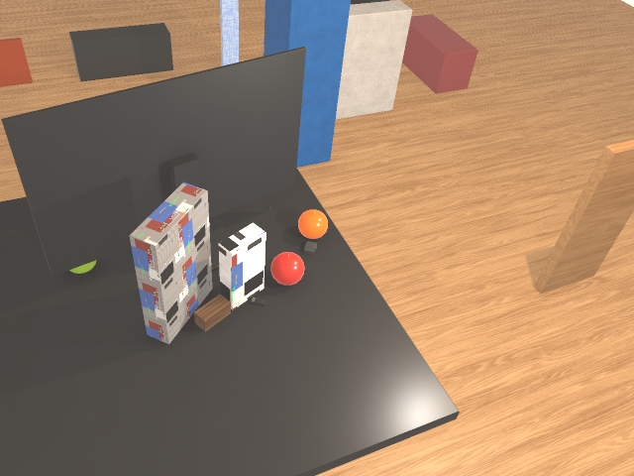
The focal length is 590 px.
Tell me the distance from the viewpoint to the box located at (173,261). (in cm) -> 109 cm.
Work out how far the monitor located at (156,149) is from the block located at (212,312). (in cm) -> 35 cm.
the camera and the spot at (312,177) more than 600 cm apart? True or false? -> False.
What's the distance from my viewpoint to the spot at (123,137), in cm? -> 109 cm.
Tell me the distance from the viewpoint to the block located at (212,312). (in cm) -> 122 cm.
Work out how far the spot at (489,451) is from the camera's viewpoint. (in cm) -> 198 cm.
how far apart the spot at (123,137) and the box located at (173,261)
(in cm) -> 25 cm.
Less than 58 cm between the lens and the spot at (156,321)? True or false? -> False.
